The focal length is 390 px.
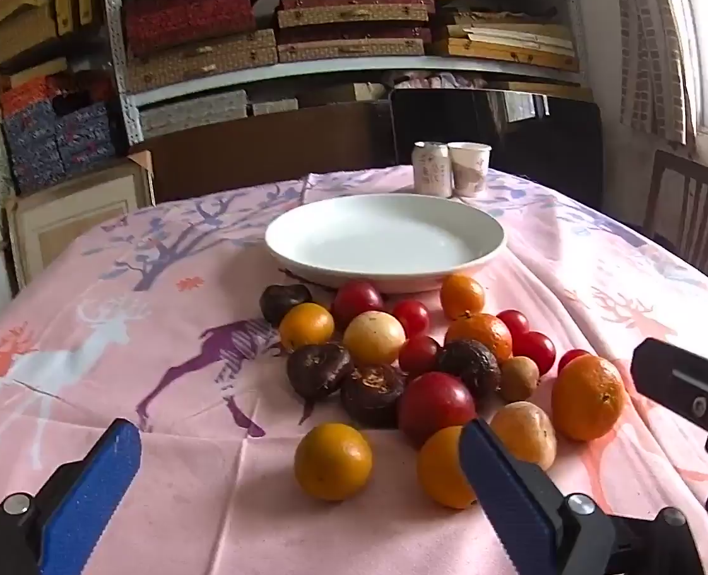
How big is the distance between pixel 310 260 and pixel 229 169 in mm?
1023

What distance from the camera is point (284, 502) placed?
16.6 cm

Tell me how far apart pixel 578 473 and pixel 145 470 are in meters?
0.241

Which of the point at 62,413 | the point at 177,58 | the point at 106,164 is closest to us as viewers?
the point at 62,413

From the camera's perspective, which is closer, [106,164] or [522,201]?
[522,201]

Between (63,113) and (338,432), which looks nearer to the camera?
(338,432)

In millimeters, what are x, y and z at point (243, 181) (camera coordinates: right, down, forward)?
(-378, -378, 1295)

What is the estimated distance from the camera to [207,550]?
13.9 centimetres

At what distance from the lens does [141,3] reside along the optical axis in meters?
0.898

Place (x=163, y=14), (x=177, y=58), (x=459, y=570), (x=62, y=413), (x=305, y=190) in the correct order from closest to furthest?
(x=459, y=570) → (x=62, y=413) → (x=305, y=190) → (x=163, y=14) → (x=177, y=58)

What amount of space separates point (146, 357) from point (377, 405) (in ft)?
0.637

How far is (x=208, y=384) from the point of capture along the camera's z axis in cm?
25.1

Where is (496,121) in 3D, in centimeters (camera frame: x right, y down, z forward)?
(54.6, -61.5, 128.9)

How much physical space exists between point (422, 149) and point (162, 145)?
3.380 feet

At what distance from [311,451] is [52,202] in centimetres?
149.5

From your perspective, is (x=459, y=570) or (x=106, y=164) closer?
(x=459, y=570)

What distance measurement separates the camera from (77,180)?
44.24 inches

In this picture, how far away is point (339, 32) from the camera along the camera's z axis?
1.193m

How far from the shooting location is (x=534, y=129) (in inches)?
51.86

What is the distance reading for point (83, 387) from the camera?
0.792 ft

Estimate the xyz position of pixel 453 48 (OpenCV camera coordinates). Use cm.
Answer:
(39.5, -88.2, 121.0)

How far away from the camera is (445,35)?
125.3 cm

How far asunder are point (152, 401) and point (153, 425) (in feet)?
0.085
